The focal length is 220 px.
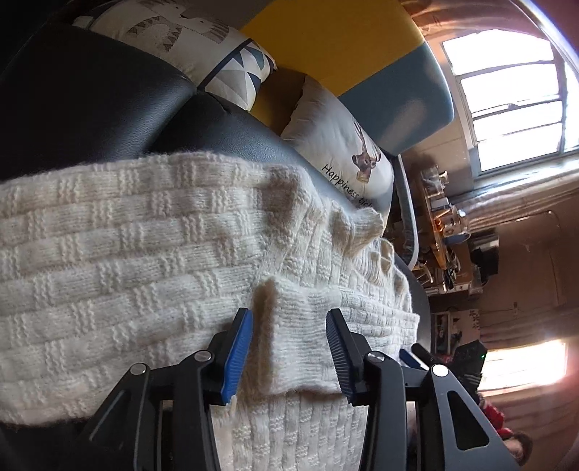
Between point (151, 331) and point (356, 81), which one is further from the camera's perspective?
point (356, 81)

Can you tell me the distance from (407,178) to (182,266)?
1.261 m

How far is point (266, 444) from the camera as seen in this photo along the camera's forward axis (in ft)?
0.351

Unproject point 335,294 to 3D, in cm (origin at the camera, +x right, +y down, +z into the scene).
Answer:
(4.0, 3.4, 18.5)

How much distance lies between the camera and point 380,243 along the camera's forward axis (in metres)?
0.314

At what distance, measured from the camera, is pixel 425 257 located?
113.7 cm

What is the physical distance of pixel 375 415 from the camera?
4.5cm

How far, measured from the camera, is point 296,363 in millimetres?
131

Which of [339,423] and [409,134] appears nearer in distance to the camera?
[339,423]

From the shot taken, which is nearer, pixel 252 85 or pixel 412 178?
pixel 252 85

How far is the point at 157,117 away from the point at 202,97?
5.4 cm

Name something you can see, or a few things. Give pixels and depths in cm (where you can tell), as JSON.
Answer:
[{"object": "cream basket-weave knitted sweater", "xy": [145, 254], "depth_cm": 8.7}, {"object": "black leather seat", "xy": [91, 98]}]

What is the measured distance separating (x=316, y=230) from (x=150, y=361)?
14.9cm

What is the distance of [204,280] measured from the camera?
0.106 m

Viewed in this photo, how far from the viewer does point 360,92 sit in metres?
0.497

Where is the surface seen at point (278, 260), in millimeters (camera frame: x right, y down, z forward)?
(-7, 4, 150)

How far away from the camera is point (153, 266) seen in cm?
8.9

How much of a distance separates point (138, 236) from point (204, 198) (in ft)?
0.133
